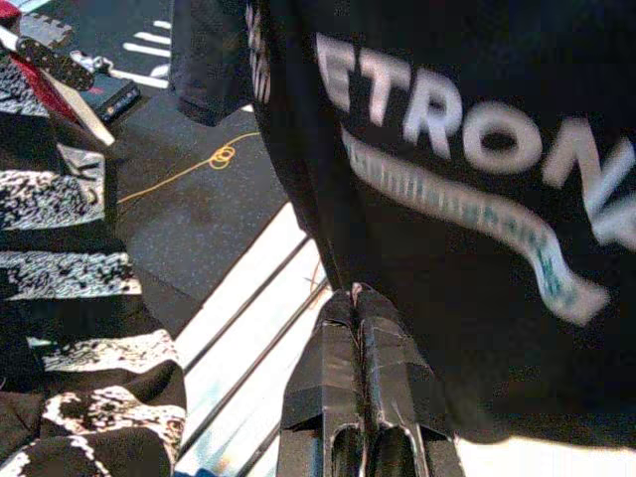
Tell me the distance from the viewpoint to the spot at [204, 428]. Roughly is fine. 80 centimeters, roughly.
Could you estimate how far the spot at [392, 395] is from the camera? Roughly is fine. I'd estimate 7 centimeters.
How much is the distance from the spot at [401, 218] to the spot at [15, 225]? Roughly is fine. About 25 centimeters apart.
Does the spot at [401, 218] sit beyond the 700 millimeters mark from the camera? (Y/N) N.
